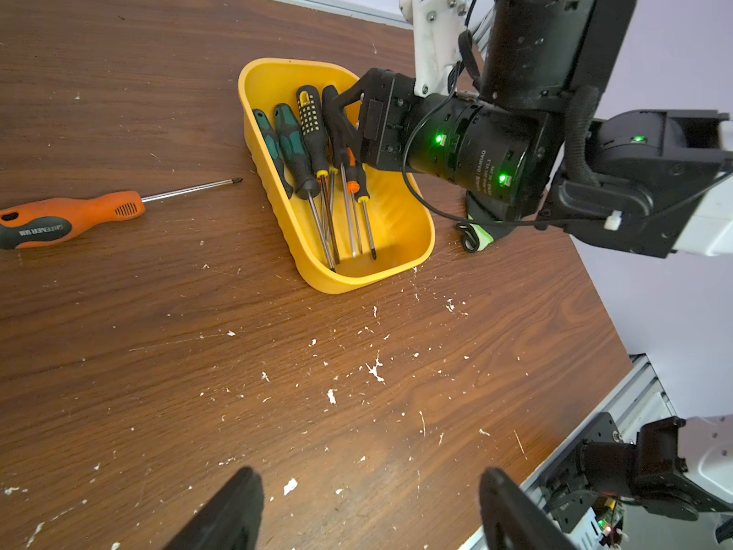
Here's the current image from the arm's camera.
The orange-and-black-handled screwdriver at (47, 222): lateral and vertical shift needed to align the TCP (centimeters)?
Left by 24.2 cm, up by 3.0 cm
The yellow box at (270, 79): lateral and vertical shift needed to align the TCP (centimeters)?
Left by 10.4 cm, up by 13.4 cm
Estimate depth: the yellow box. [centimeters]
Approx. 33.2 cm
